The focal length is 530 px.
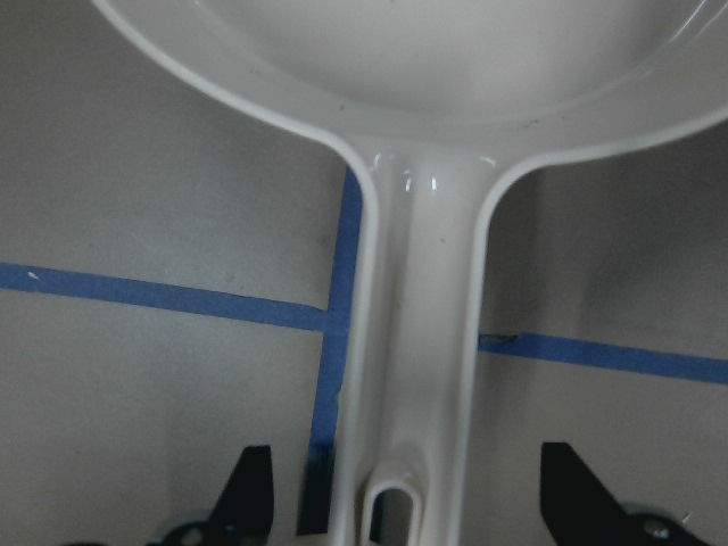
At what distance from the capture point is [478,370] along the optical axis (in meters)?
0.20

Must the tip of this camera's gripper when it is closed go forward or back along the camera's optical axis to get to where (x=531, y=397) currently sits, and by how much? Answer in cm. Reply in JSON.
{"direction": "forward", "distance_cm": 4.6}

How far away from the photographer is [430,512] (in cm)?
13.2

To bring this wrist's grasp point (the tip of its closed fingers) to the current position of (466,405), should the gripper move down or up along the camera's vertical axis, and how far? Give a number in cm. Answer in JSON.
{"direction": "up", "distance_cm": 2.1}

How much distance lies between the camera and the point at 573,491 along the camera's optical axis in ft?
0.41

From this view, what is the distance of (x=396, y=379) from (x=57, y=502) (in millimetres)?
173

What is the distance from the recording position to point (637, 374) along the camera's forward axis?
204 mm

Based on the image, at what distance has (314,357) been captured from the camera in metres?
0.20

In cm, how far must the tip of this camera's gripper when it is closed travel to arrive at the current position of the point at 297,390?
6.2

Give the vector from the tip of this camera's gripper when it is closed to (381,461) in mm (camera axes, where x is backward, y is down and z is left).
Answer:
(25, -10, 8)

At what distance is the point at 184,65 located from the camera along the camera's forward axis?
0.13 metres

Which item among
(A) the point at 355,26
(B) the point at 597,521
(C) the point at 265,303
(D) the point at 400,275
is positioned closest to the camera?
(B) the point at 597,521

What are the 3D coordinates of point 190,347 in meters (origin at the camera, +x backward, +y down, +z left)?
(-0.204, 0.028, 0.068)

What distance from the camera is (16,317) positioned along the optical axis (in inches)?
7.96

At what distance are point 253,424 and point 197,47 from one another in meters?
0.14

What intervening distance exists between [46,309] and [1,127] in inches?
2.67

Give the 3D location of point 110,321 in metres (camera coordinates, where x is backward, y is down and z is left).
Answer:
(-0.202, 0.018, 0.098)

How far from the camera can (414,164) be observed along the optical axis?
13.1 centimetres

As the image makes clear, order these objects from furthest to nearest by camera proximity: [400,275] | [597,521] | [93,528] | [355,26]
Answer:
1. [93,528]
2. [355,26]
3. [400,275]
4. [597,521]

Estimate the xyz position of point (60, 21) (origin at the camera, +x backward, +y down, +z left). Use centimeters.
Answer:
(-17.8, -8.6, 10.4)

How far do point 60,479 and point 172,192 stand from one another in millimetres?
130

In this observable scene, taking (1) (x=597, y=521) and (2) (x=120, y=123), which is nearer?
(1) (x=597, y=521)

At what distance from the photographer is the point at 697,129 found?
0.388ft

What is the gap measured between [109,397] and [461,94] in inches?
6.92

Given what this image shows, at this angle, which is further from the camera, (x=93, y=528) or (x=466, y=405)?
(x=93, y=528)

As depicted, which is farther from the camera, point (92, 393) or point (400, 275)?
point (92, 393)

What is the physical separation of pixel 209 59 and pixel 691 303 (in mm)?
187
